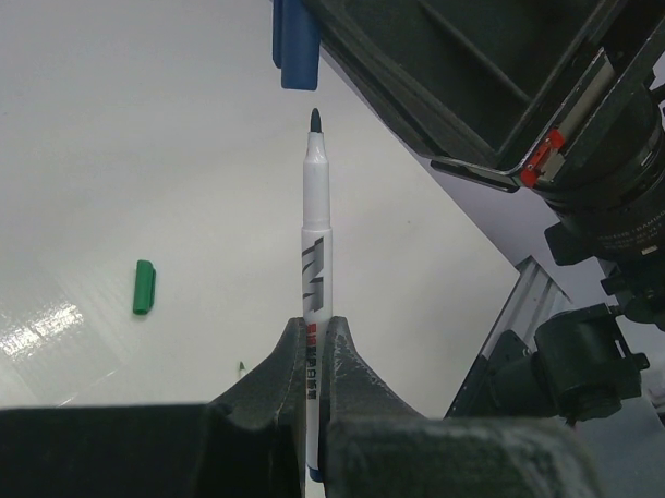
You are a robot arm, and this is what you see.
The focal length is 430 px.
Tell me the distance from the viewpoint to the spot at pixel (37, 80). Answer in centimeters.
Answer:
37.7 centimeters
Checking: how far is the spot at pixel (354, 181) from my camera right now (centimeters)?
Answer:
54.5 centimeters
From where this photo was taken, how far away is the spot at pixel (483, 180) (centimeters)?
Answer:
15.9 centimeters
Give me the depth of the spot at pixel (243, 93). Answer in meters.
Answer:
0.524 meters
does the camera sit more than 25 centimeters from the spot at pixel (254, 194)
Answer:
Yes
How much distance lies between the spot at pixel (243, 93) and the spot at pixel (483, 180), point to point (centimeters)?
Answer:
43.4 centimeters
